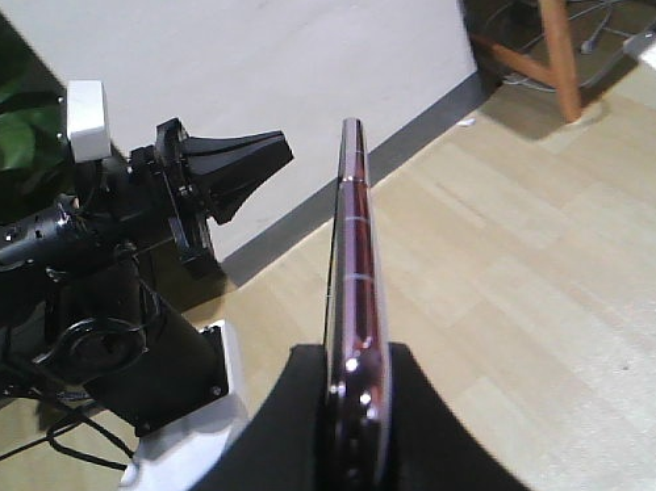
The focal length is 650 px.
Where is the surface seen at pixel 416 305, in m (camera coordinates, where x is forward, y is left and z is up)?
(1.520, -0.208, -0.141)

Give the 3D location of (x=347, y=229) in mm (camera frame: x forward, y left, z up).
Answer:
(140, -4, 4)

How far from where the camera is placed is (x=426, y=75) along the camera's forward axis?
5.686 feet

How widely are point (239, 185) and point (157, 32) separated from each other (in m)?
1.01

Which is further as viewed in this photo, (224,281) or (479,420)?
(224,281)

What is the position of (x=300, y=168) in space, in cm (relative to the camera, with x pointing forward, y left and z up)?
(169.1, 7.0, 20.0)

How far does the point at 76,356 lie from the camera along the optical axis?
441mm

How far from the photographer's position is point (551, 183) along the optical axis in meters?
1.59

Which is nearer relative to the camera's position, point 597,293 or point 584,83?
point 597,293

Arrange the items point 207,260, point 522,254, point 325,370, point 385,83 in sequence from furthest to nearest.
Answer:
point 385,83
point 522,254
point 207,260
point 325,370

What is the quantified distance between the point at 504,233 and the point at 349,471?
1.52 meters

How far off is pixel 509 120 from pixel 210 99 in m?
0.83

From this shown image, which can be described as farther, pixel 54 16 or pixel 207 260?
pixel 54 16

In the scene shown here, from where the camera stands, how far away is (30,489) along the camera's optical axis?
166.1 centimetres

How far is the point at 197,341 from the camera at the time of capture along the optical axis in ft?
1.64

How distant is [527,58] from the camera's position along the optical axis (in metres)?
1.73

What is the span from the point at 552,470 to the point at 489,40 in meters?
1.18

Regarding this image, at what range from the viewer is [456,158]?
1.78 meters

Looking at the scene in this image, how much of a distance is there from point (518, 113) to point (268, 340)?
3.022ft

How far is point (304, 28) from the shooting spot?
1.49 metres

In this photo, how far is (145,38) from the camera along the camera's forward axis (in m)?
1.35

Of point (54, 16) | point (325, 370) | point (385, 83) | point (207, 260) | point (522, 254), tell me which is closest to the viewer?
point (325, 370)

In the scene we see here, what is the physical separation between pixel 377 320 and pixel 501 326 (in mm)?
1345
